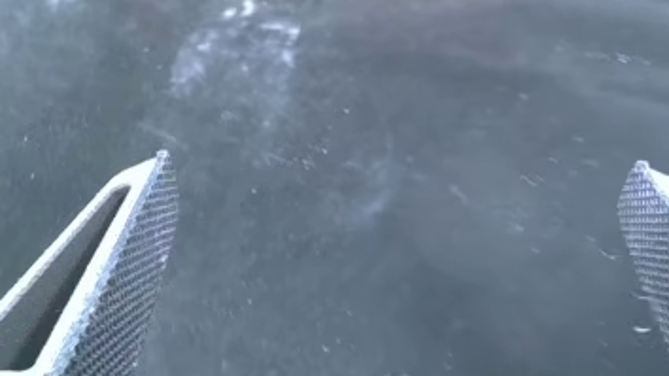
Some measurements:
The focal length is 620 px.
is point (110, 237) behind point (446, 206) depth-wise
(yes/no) no
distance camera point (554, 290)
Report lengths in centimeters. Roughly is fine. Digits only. 28
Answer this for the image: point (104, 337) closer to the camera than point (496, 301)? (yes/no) yes
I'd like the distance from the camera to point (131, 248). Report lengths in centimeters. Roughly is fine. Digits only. 10
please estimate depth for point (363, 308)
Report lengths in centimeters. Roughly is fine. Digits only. 27
